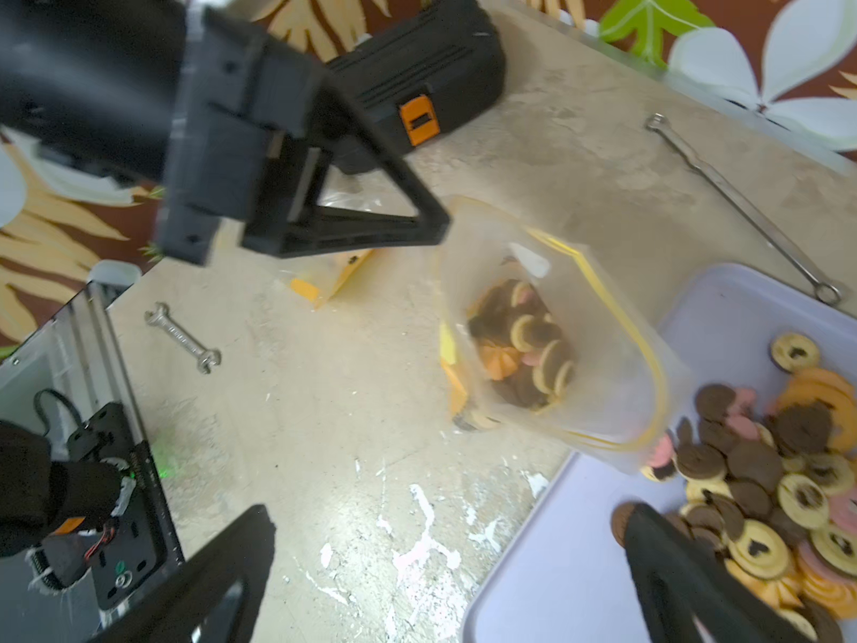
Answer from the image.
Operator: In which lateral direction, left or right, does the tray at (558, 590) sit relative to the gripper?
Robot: That's right.
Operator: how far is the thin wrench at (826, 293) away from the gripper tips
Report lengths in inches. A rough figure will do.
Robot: It's 15 inches.
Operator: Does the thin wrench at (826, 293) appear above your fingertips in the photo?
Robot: Yes.
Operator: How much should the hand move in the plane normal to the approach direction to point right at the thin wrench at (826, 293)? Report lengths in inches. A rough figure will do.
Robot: The gripper should go 12 inches to the right and 1 inch down.
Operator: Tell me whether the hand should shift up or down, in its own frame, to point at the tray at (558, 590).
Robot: In the gripper's frame, the vertical direction toward the tray at (558, 590) is down.
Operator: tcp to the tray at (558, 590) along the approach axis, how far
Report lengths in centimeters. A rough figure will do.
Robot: Roughly 10 centimeters ahead of the tips.
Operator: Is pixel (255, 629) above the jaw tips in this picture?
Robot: No.
